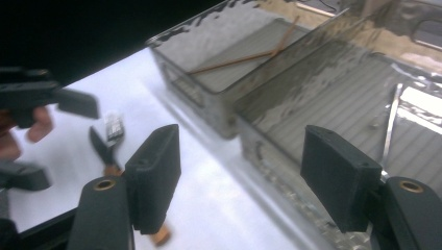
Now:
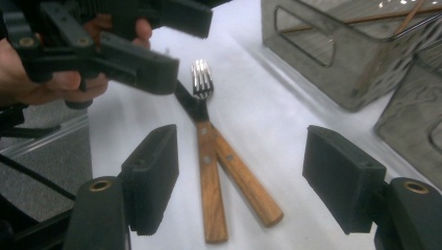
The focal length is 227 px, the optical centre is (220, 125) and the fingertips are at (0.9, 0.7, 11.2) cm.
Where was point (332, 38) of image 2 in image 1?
[194, 90]
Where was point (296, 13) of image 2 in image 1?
[173, 70]
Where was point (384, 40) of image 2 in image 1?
[221, 92]
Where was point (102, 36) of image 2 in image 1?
out of view
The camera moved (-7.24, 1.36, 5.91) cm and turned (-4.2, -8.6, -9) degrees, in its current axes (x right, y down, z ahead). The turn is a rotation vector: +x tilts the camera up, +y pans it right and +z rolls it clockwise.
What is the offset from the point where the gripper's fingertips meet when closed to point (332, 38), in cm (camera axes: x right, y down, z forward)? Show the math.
Same point in image 1: (194, 90)
Lens distortion: small
Without the rotation = (194, 90) rotated by (4.2, 8.6, 9) degrees = (235, 72)
Shift in x = 235 − 332 = -97 px
Pixels from centre = 235 − 220 = 15 px
Depth = (focal length × move right − pixels from centre × move ahead) / shift = (227 × (-7.24) − 15 × 5.91) / (-97) = (-1643.48 − 88.65) / (-97) = -1732.13 / (-97) = 17.9 cm
Right of the camera = (x − centre x) × depth / focal length = (332 − 220) × 17.9 / 227 = 8.8 cm
Down from the camera = (y − centre y) × depth / focal length = (38 − 125) × 17.9 / 227 = -6.9 cm
From the fingertips = (right, down, depth) − fingertips = (8.8, -6.9, 17.9) − (0.9, 0.7, 11.2) = (7.9, -7.6, 6.7) cm
Would closing now pinch that exact spot? no
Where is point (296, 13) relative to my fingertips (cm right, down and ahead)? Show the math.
Same point in image 1: (173, 70)
Lens distortion: small
Without the rotation = (173, 70) rotated by (4.2, 8.6, 9) degrees = (217, 49)
Shift in x = 217 − 296 = -79 px
Pixels from centre = 217 − 220 = -3 px
Depth = (focal length × move right − pixels from centre × move ahead) / shift = (227 × (-7.24) − (-3) × 5.91) / (-79) = (-1643.48 − (-17.73)) / (-79) = -1625.75 / (-79) = 20.6 cm
Right of the camera = (x − centre x) × depth / focal length = (296 − 220) × 20.6 / 227 = 6.9 cm
Down from the camera = (y − centre y) × depth / focal length = (13 − 125) × 20.6 / 227 = -10.2 cm
From the fingertips = (right, down, depth) − fingertips = (6.9, -10.2, 20.6) − (0.9, 0.7, 11.2) = (6.0, -10.9, 9.4) cm
Would closing now pinch that exact spot? no
